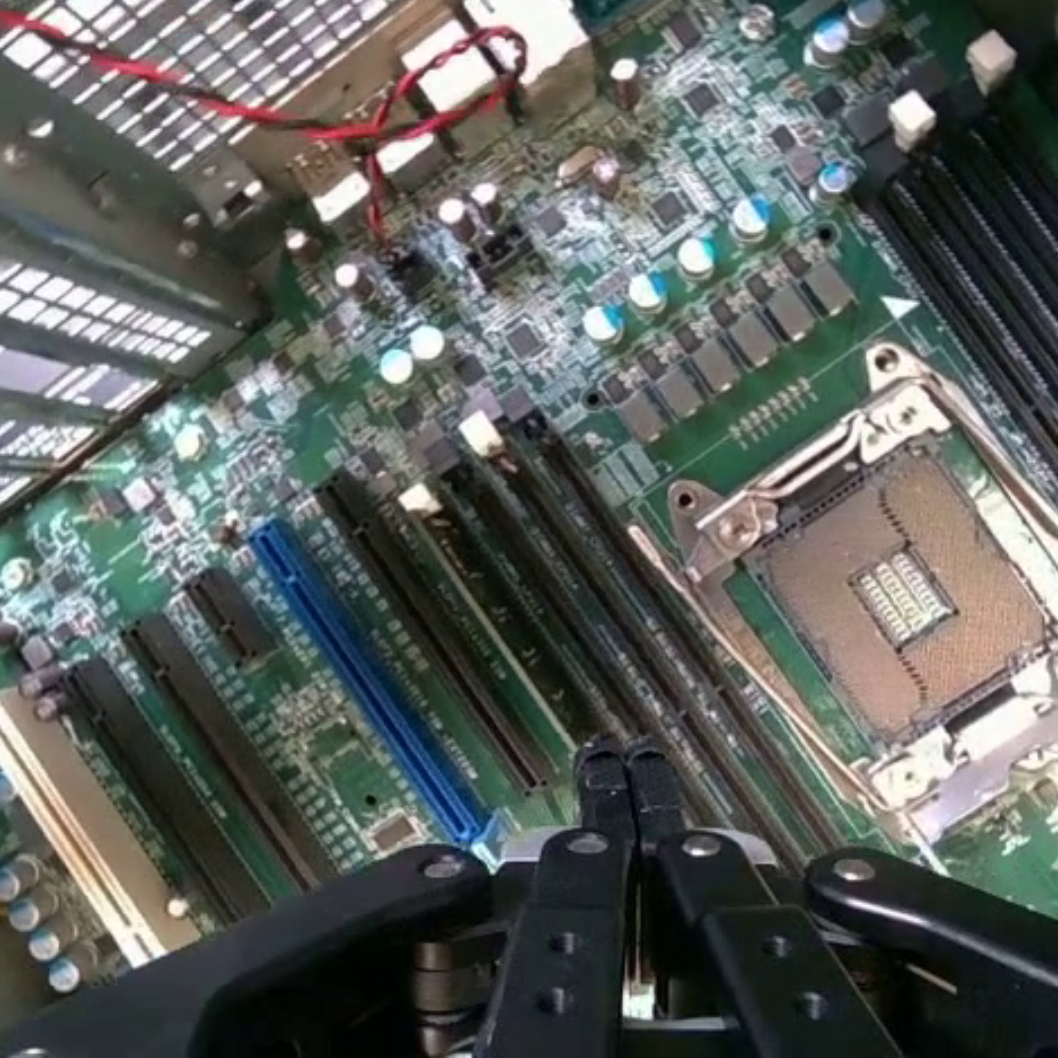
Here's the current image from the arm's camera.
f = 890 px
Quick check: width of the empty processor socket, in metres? 0.049
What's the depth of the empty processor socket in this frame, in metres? 0.207
